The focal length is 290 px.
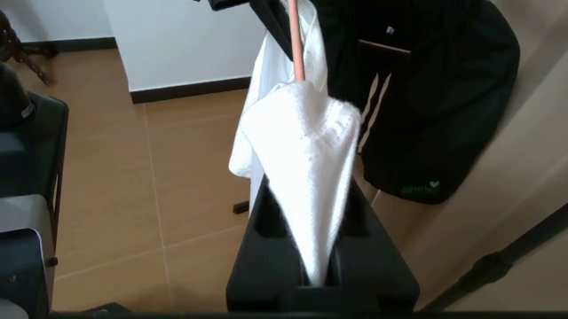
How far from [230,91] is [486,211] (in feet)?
6.044

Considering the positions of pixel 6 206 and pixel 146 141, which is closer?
pixel 6 206

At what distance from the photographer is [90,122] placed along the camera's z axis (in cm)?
166.1

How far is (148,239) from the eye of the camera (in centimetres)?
121.8

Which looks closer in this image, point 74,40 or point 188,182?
point 188,182

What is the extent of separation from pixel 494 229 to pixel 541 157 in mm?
229

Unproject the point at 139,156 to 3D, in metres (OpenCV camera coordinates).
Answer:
(-0.780, -0.034, 1.541)

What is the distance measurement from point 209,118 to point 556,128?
1696 millimetres

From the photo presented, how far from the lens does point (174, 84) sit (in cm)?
197.5

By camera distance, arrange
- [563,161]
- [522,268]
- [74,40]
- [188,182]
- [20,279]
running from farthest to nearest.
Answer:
1. [74,40]
2. [188,182]
3. [522,268]
4. [563,161]
5. [20,279]

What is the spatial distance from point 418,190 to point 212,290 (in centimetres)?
85.3

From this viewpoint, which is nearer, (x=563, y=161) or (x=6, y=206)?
(x=6, y=206)

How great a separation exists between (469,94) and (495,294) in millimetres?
547

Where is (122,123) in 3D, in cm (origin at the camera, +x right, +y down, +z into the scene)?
(-97.0, -23.5, 169.8)

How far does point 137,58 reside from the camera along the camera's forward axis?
1727 mm

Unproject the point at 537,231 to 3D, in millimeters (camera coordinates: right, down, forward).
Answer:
(312, 85, 344)

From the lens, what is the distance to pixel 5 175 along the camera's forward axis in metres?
0.356

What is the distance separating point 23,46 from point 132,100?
0.880 m

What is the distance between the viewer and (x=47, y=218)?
0.351 metres

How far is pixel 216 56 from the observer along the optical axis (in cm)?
201.4

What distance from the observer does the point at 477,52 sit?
0.498 m

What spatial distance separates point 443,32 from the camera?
0.501 meters

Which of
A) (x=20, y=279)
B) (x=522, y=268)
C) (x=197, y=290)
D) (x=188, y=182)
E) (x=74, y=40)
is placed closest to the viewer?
(x=20, y=279)
